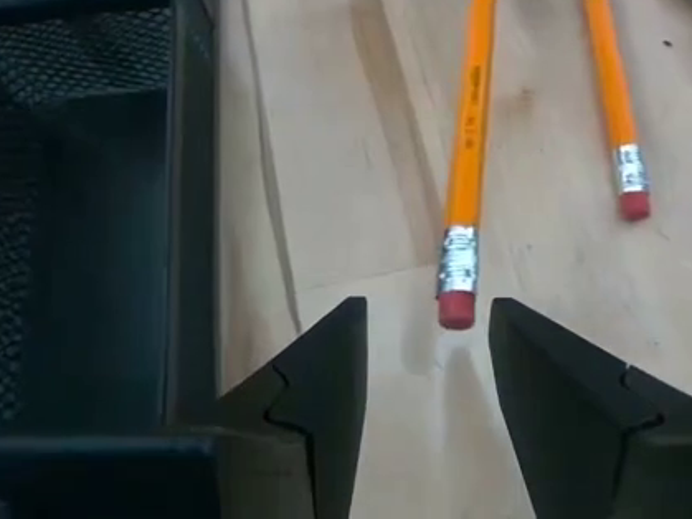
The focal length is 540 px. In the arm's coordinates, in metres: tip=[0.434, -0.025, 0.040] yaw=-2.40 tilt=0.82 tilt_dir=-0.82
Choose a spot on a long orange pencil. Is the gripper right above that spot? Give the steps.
Long orange pencil: at (630, 171)
Where the gripper would land: (425, 353)
Error right in the image ≈ 0.058 m
Error up in the image ≈ 0.049 m
Image right, in the arm's axes = (cos(yaw), sin(yaw)) = (cos(-2.40), sin(-2.40)) = (-0.737, -0.675)
Image up, in the arm's axes = (-sin(yaw), cos(yaw)) = (0.675, -0.737)
Move = error right × image right + error up × image up = 0.058 × (-0.737, -0.675) + 0.049 × (0.675, -0.737) = (-0.010, -0.075) m
Target = tip + move = (0.434, -0.025) + (-0.010, -0.075) = (0.424, -0.100) m
Distance to move = √((-0.010)² + (-0.075)²) = 0.076 m
Lined up (within 0.02 m)? 0.076 ≥ 0.02, so no
